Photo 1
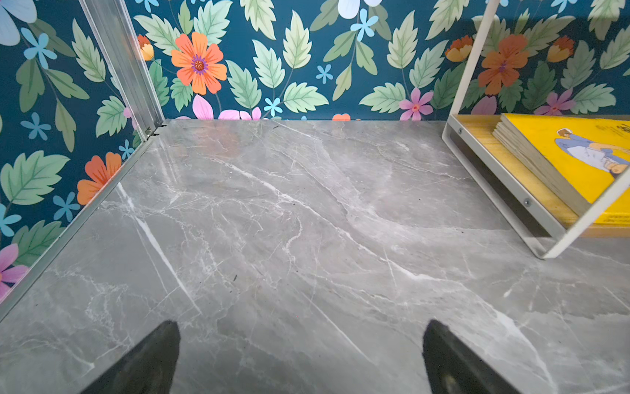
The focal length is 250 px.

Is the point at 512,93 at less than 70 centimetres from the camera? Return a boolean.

True

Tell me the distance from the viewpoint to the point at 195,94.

The depth of the point at 195,94 is 42.4 centimetres.

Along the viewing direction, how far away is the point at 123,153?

The point at 123,153 appears at a camera distance of 39.8 centimetres.

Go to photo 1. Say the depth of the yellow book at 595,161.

Seen from the camera, the yellow book at 595,161 lies at a depth of 25.2 centimetres.

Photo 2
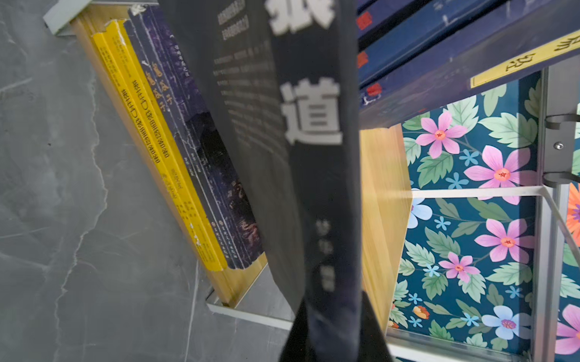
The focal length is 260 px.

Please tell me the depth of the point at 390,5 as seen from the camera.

The camera sees the point at 390,5 at a depth of 9.2 centimetres.

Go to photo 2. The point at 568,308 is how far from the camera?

The scene depth at the point at 568,308 is 39.6 centimetres.

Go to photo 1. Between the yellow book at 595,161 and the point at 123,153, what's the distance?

Going straight from the yellow book at 595,161 to the point at 123,153 covers 60.7 centimetres.

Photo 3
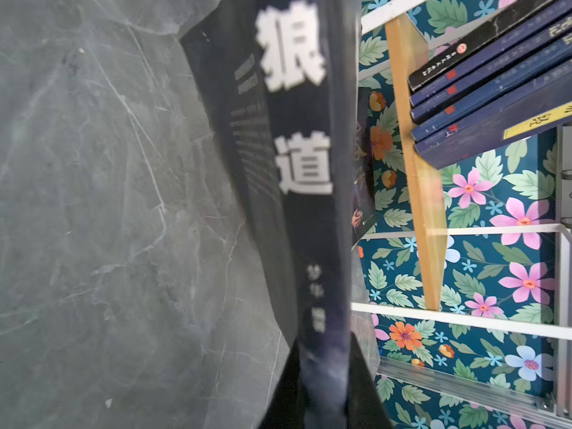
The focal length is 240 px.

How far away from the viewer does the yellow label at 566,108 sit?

The z-distance from the camera to the yellow label at 566,108 is 19.2 centimetres.

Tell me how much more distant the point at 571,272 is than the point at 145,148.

How much farther the point at 571,272 is than the point at 145,148 from the camera: 11.1 centimetres.

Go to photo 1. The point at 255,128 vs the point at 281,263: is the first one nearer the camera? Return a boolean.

False

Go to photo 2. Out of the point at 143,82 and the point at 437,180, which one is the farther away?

Looking at the point at 143,82 and the point at 437,180, the one further back is the point at 437,180.

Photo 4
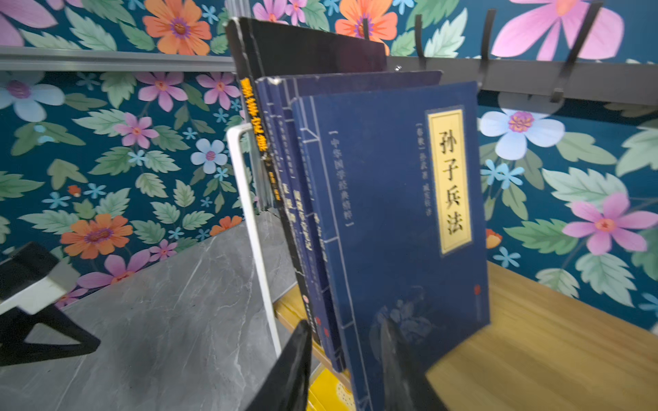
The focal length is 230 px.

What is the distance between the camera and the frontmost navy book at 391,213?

The image puts the frontmost navy book at 391,213 at a depth of 14.4 centimetres.

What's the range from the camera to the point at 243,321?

Looking through the camera, the point at 243,321 is about 42.4 centimetres away.

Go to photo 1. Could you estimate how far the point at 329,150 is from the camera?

The distance from the camera to the point at 329,150 comes out to 35.7 centimetres.

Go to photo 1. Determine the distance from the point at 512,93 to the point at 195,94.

The distance separating the point at 512,93 and the point at 195,94 is roughly 55.2 centimetres.

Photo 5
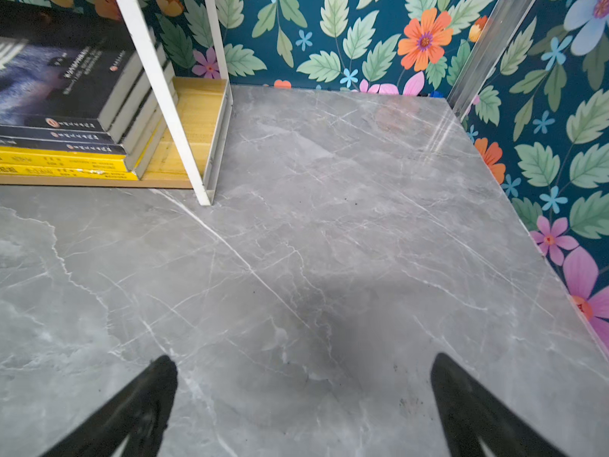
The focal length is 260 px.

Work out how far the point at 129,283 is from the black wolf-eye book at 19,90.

The 3D distance between the point at 129,283 and the black wolf-eye book at 19,90 comes to 17.6 centimetres.

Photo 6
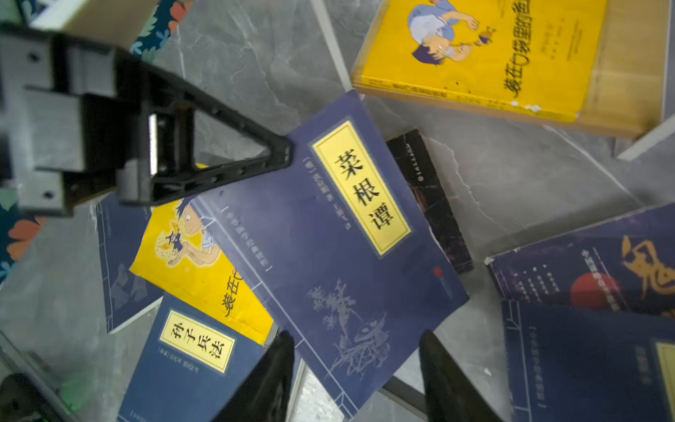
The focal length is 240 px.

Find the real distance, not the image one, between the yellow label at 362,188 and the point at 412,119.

Straight-line distance, the yellow label at 362,188 to the point at 412,119: 16.6 centimetres.

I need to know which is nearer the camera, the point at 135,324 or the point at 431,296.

Looking at the point at 135,324 and the point at 431,296, the camera sits closer to the point at 431,296.

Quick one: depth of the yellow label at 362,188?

The distance between the lens and the yellow label at 362,188 is 17.4 centimetres.

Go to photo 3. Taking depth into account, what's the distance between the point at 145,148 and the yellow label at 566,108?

A string stretched from the point at 145,148 to the yellow label at 566,108 would measure 40.1 centimetres.

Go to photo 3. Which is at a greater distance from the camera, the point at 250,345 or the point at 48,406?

Of the two, the point at 250,345 and the point at 48,406, the farther is the point at 250,345.

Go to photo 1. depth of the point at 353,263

The estimated depth of the point at 353,263 from the camera is 22.2 centimetres.

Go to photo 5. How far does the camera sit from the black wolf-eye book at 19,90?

Along the camera's viewing axis, the black wolf-eye book at 19,90 is 20.9 centimetres out.

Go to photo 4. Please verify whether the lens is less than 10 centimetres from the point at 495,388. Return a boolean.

False

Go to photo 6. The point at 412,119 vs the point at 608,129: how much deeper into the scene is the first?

Seen from the camera, the point at 412,119 lies further off than the point at 608,129 by about 9.6 centimetres.

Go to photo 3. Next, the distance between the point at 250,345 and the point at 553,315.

The 3D distance between the point at 250,345 and the point at 553,315 comes to 58.2 centimetres.

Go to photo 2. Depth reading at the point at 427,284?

Relative to the camera, the point at 427,284 sits at a depth of 52.9 centimetres.

